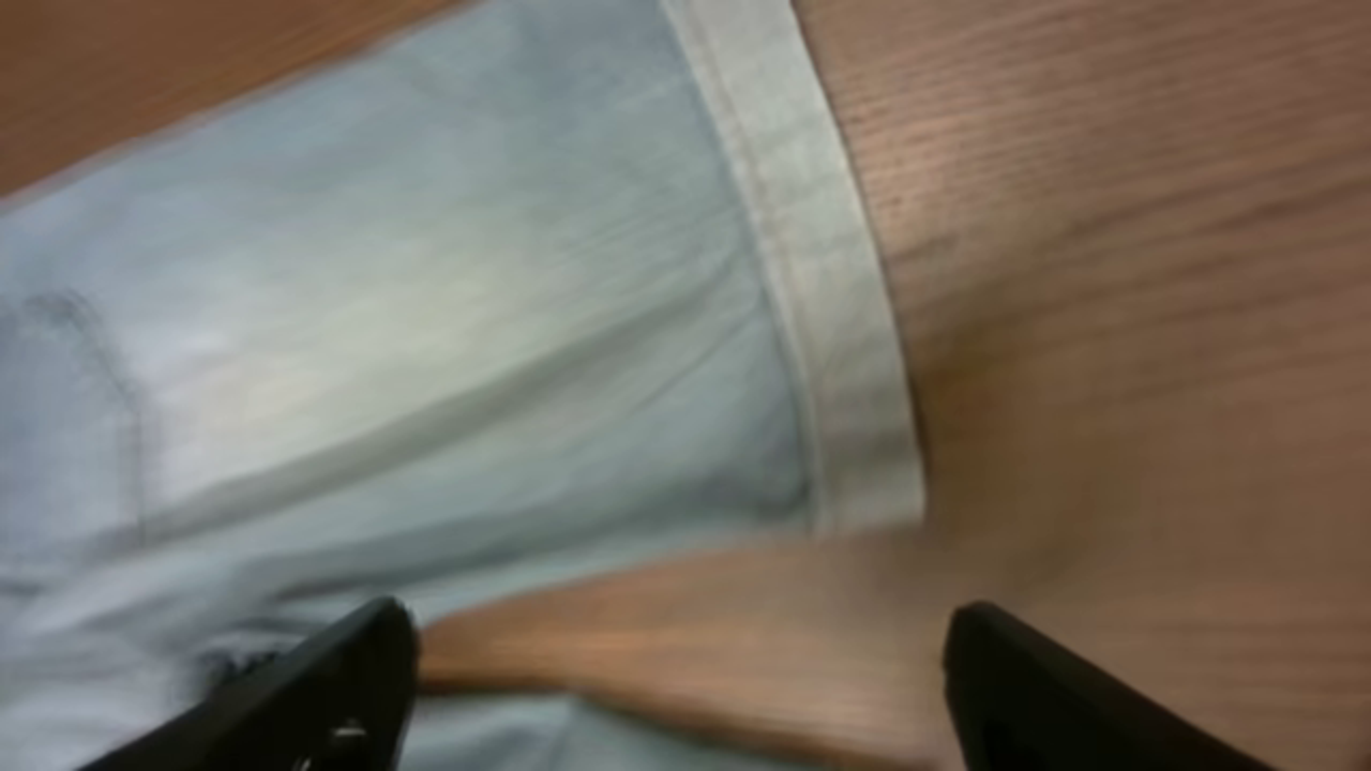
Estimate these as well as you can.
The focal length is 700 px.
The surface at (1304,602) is 0 cm above the table.
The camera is 23 cm above the table.
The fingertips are 14 cm off the table.
